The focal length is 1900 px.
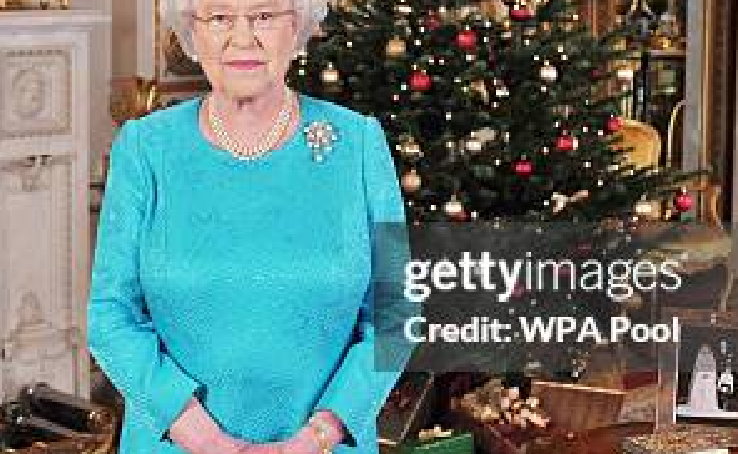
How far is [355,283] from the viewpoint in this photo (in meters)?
2.90

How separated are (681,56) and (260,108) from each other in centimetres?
684

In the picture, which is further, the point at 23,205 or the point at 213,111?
the point at 23,205

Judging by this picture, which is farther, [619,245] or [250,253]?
[619,245]

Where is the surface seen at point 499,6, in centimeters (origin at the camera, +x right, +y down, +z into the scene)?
(41, -70, 600)

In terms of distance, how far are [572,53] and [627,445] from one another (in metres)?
2.55

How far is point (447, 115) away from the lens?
5.94m

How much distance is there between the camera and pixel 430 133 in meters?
6.04

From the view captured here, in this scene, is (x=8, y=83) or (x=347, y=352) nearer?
(x=347, y=352)

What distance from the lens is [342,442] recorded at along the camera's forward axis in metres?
2.92

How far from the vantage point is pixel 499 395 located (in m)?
6.10

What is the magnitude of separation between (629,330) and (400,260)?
183 inches

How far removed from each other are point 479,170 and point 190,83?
55.0 inches

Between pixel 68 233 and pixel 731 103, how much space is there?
4559 millimetres

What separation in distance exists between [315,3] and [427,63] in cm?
304

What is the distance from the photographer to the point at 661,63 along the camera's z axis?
9392mm

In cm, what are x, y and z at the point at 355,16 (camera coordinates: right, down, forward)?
(-4, -67, 601)

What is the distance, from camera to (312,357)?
9.54 feet

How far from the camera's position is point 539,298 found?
660 cm

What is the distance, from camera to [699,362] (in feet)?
12.1

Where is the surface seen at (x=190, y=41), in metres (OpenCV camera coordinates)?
(-0.28, -0.29, 2.92)
